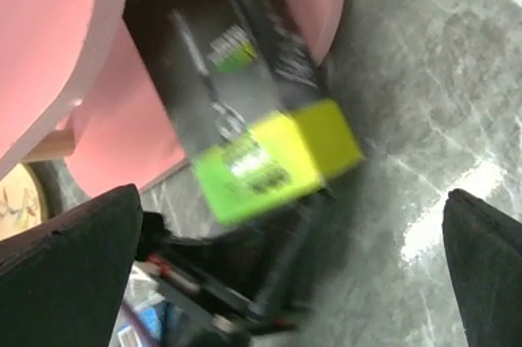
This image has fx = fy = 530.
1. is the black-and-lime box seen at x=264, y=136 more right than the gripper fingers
no
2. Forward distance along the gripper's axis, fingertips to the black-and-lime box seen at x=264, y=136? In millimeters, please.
about 129 mm
